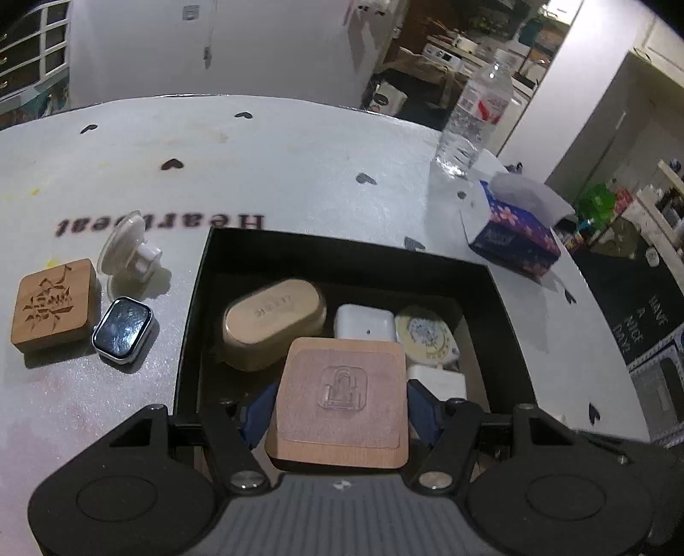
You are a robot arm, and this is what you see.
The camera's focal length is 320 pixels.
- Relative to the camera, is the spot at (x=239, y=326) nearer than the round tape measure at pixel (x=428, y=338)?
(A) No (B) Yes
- (B)
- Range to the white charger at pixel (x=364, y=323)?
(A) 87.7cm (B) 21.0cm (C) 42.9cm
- (B)
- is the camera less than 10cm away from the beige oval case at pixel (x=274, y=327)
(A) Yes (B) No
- (B)
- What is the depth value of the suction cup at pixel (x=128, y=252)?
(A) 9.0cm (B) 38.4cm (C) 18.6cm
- (C)
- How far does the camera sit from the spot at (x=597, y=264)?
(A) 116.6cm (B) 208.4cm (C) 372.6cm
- (A)
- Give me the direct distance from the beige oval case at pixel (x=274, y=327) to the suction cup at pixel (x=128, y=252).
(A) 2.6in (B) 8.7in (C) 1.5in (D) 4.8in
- (D)
